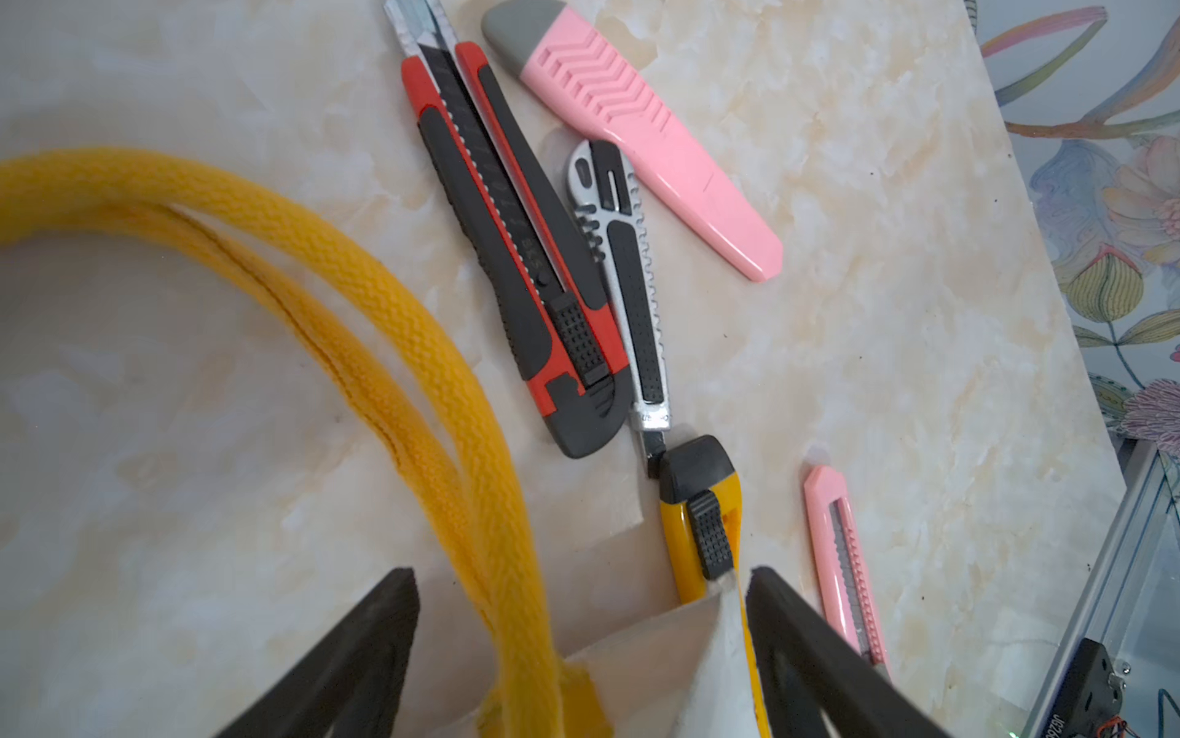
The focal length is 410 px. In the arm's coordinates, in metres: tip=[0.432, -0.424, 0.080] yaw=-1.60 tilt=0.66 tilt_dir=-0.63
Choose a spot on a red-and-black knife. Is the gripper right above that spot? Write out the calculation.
Red-and-black knife: pixel (511, 256)
Where the gripper would land: (514, 513)
Error right in the picture ≈ -0.006 m
Error up in the picture ≈ 0.087 m
Picture right, in the arm's axes = (cos(yaw), sin(yaw)) = (cos(-1.60), sin(-1.60)) = (-0.029, -1.000)
Picture up, in the arm's axes = (-sin(yaw), cos(yaw)) = (1.000, -0.029)
Move = error right × picture right + error up × picture up = -0.006 × (-0.029, -1.000) + 0.087 × (1.000, -0.029) = (0.087, 0.003) m
Target = tip + move = (0.432, -0.424) + (0.087, 0.003) = (0.519, -0.421) m
Distance to move = √(0.087² + 0.003²) = 0.087 m
Lined up (within 0.02 m)? 0.087 ≥ 0.02, so no
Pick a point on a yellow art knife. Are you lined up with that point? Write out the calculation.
Yellow art knife: pixel (702, 511)
Where the gripper would land: (514, 513)
Error right in the picture ≈ 0.071 m
Error up in the picture ≈ -0.002 m
Picture right, in the arm's axes = (cos(yaw), sin(yaw)) = (cos(-1.60), sin(-1.60)) = (-0.029, -1.000)
Picture up, in the arm's axes = (-sin(yaw), cos(yaw)) = (1.000, -0.029)
Move = error right × picture right + error up × picture up = 0.071 × (-0.029, -1.000) + (-0.002) × (1.000, -0.029) = (-0.004, -0.071) m
Target = tip + move = (0.432, -0.424) + (-0.004, -0.071) = (0.428, -0.495) m
Distance to move = √((-0.004)² + (-0.071)²) = 0.071 m
Lined up (within 0.02 m)? 0.071 ≥ 0.02, so no
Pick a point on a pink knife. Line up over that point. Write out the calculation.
Pink knife: pixel (639, 127)
Where the gripper would land: (514, 513)
Error right in the picture ≈ 0.046 m
Error up in the picture ≈ 0.141 m
Picture right, in the arm's axes = (cos(yaw), sin(yaw)) = (cos(-1.60), sin(-1.60)) = (-0.029, -1.000)
Picture up, in the arm's axes = (-sin(yaw), cos(yaw)) = (1.000, -0.029)
Move = error right × picture right + error up × picture up = 0.046 × (-0.029, -1.000) + 0.141 × (1.000, -0.029) = (0.140, -0.050) m
Target = tip + move = (0.432, -0.424) + (0.140, -0.050) = (0.572, -0.474) m
Distance to move = √(0.140² + (-0.050)²) = 0.149 m
Lined up before the move (within 0.02 m)? 0.149 ≥ 0.02, so no
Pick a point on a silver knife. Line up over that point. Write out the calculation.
Silver knife: pixel (625, 273)
Where the gripper would land: (514, 513)
Error right in the picture ≈ 0.039 m
Error up in the picture ≈ 0.085 m
Picture right, in the arm's axes = (cos(yaw), sin(yaw)) = (cos(-1.60), sin(-1.60)) = (-0.029, -1.000)
Picture up, in the arm's axes = (-sin(yaw), cos(yaw)) = (1.000, -0.029)
Move = error right × picture right + error up × picture up = 0.039 × (-0.029, -1.000) + 0.085 × (1.000, -0.029) = (0.084, -0.041) m
Target = tip + move = (0.432, -0.424) + (0.084, -0.041) = (0.516, -0.465) m
Distance to move = √(0.084² + (-0.041)²) = 0.093 m
Lined up before the move (within 0.02 m)? 0.093 ≥ 0.02, so no
